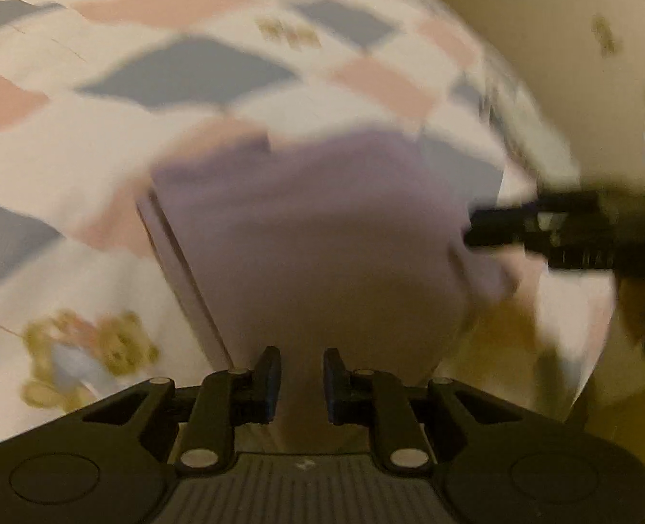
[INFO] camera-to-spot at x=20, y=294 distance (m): 0.121
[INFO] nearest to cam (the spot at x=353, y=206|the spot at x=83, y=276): spot at x=83, y=276
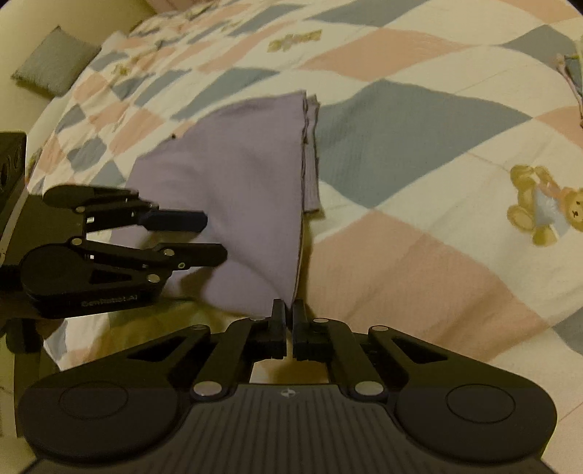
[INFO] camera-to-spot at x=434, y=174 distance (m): 0.145
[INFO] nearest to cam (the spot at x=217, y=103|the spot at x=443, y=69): spot at x=443, y=69
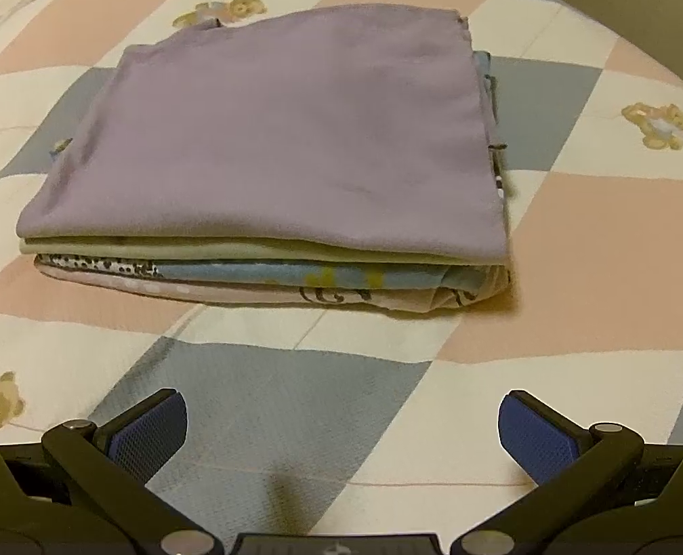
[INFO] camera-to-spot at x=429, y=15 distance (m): 0.299
